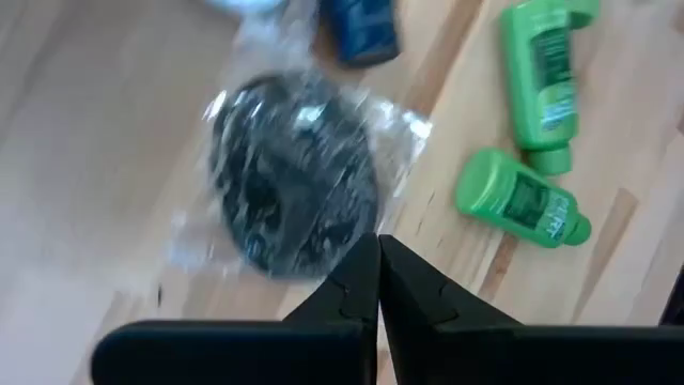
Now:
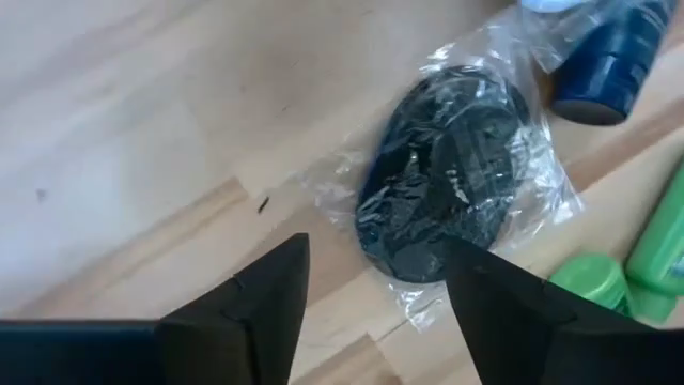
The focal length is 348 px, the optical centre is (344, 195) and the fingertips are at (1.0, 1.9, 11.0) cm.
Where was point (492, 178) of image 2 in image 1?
[333, 153]
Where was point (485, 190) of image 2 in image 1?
[335, 167]
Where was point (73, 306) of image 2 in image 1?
out of view
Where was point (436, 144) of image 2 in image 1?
[263, 158]
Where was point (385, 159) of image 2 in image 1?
[229, 198]
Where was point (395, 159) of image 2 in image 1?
[237, 191]
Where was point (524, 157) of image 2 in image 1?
[353, 119]
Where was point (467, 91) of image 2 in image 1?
[262, 98]
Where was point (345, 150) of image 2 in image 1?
[200, 207]
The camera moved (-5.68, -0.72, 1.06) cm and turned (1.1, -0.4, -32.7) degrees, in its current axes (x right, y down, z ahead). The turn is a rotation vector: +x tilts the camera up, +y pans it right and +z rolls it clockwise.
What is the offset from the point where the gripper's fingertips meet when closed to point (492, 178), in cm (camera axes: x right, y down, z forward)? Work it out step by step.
Same point in image 1: (333, 153)
Lens distortion: small
Corrected for the turn = (333, 153) rotated by (-1.1, 0.4, 32.7) degrees = (358, 161)
Disparity in x = 358 - 492 = -134 px
Pixels from centre = 358 - 344 = 14 px
Depth = (focal length * move right - pixels from centre * move ahead) / disparity = (348 * (-5.68) - 14 * 1.06) / (-134) = (-1976.64 - 14.84) / (-134) = -1991.48 / (-134) = 14.9 cm
Right of the camera = (x - centre x) * depth / focal length = (492 - 344) * 14.9 / 348 = 6.3 cm
Down from the camera = (y - centre y) * depth / focal length = (178 - 195) * 14.9 / 348 = -0.7 cm
Offset = (right, down, depth) - fingertips = (6.3, -0.7, 14.9) - (1.0, 1.9, 11.0) = (5.3, -2.6, 3.9) cm
Between the fingers? no
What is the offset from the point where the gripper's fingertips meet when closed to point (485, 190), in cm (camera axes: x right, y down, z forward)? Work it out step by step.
Same point in image 1: (335, 167)
Lens distortion: small
Corrected for the turn = (335, 167) rotated by (-1.1, 0.4, 32.7) degrees = (352, 174)
Disparity in x = 352 - 485 = -133 px
Pixels from centre = 352 - 344 = 8 px
Depth = (focal length * move right - pixels from centre * move ahead) / disparity = (348 * (-5.68) - 8 * 1.06) / (-133) = (-1976.64 - 8.48) / (-133) = -1985.12 / (-133) = 14.9 cm
Right of the camera = (x - centre x) * depth / focal length = (485 - 344) * 14.9 / 348 = 6.0 cm
Down from the camera = (y - centre y) * depth / focal length = (190 - 195) * 14.9 / 348 = -0.2 cm
Offset = (right, down, depth) - fingertips = (6.0, -0.2, 14.9) - (1.0, 1.9, 11.0) = (5.0, -2.1, 3.9) cm
Between the fingers? no
